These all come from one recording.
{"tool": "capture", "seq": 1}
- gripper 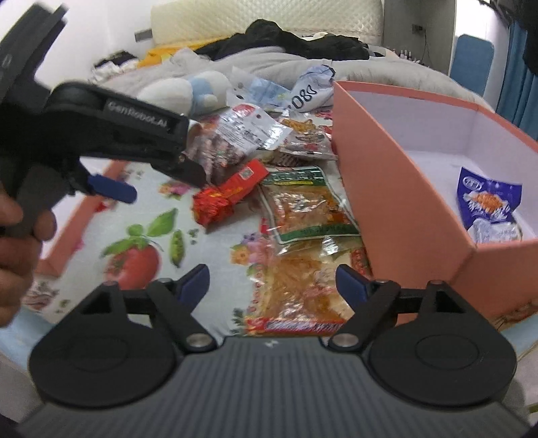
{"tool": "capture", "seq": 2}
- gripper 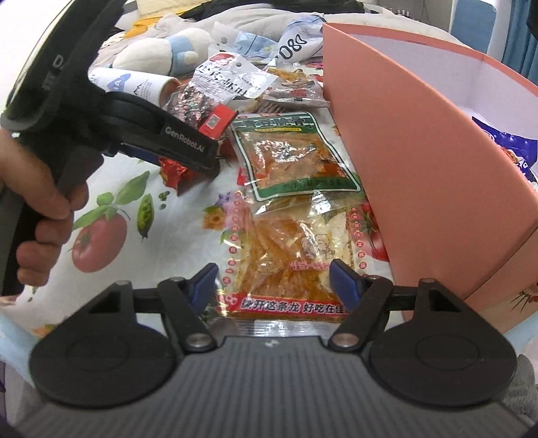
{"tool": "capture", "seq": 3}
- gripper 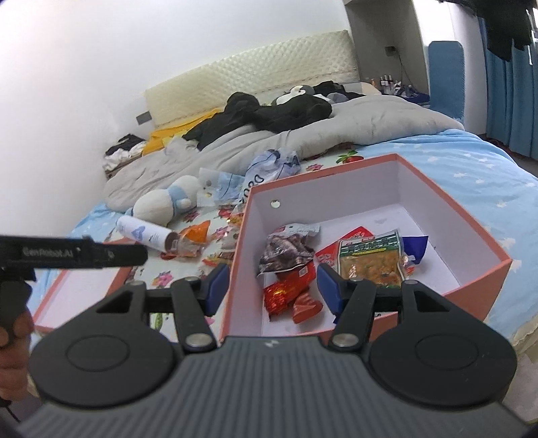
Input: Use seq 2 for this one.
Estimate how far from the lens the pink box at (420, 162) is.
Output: It's about 10.7 centimeters away.
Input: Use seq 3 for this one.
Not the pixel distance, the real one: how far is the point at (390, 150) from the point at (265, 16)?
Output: Roughly 172.2 centimeters in a straight line.
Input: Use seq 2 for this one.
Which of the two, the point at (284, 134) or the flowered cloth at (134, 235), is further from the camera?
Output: I'd go with the point at (284, 134).
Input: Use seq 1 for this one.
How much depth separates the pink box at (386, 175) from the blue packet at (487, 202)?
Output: The blue packet at (487, 202) is 6.6 centimeters farther back.
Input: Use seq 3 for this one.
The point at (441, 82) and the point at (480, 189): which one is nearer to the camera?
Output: Looks like the point at (480, 189).
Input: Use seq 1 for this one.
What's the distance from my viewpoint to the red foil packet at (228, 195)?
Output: 28.5 centimeters or so.
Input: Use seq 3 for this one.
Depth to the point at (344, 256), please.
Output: About 36.1 centimeters.
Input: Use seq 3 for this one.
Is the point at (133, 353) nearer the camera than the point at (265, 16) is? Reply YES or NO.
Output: YES
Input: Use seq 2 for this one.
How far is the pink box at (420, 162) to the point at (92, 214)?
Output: 28.9 centimeters or so.
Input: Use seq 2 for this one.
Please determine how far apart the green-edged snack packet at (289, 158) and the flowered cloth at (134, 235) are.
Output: Best guess: 15.4 centimeters.
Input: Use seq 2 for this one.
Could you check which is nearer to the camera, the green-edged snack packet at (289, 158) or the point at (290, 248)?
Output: The point at (290, 248) is the nearer one.
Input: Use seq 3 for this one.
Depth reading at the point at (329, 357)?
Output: Estimated at 5.0 centimeters.
